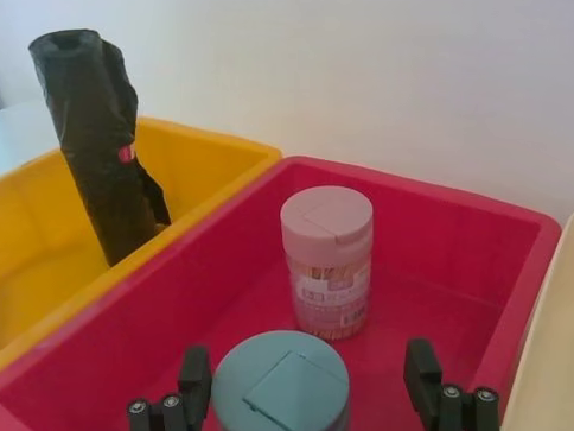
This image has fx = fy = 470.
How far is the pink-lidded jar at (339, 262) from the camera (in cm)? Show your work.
Real size: about 4.4 cm
Edge pixels: (288, 262), (370, 262)
Apparent size = 370 - 288 = 82 px
Depth = focal length * real size / apparent size = 470 * 4.4 / 82 = 25.2 cm
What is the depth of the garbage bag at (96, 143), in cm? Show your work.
Real size: about 4.6 cm
Edge pixels: (64, 154), (134, 131)
Apparent size = sqrt((134 - 64)^2 + (154 - 131)^2) = 74 px
Depth = focal length * real size / apparent size = 470 * 4.6 / 74 = 29.2 cm
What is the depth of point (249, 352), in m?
0.175
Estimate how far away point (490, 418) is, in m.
0.140
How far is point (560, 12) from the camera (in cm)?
25.8
